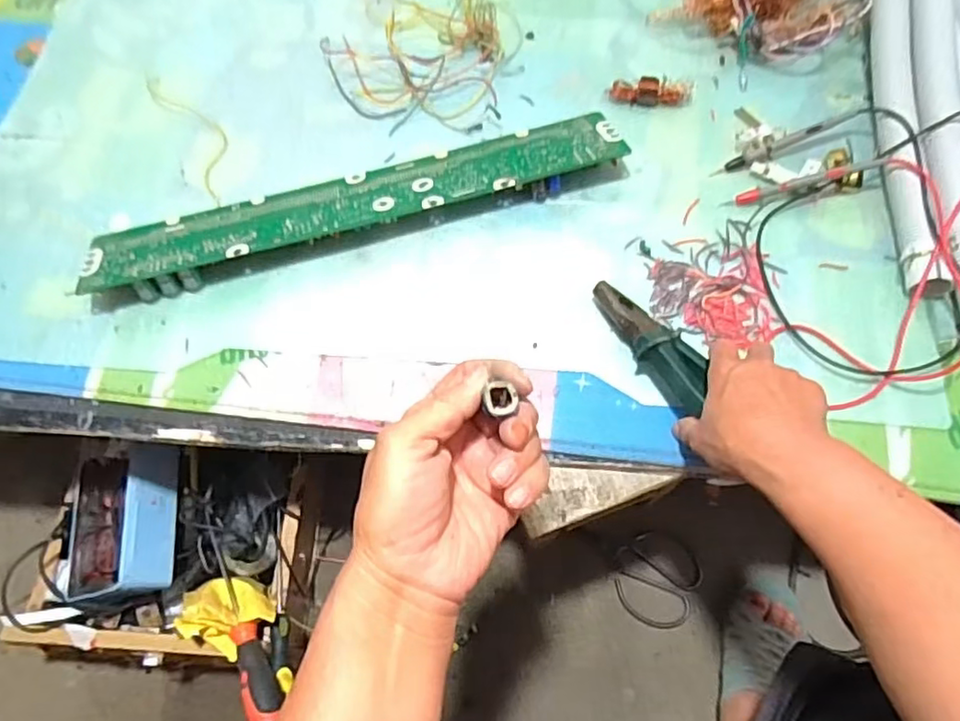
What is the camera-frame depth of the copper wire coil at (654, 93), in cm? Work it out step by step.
Edge pixels: (607, 92), (691, 92)
Physical size across the view: about 8.4 cm
Size in pixels = 691 - 607 = 84 px
Focal length: about 620 px
Depth = focal length * physical size / size in pixels = 620 * 8.4 / 84 = 62.0 cm
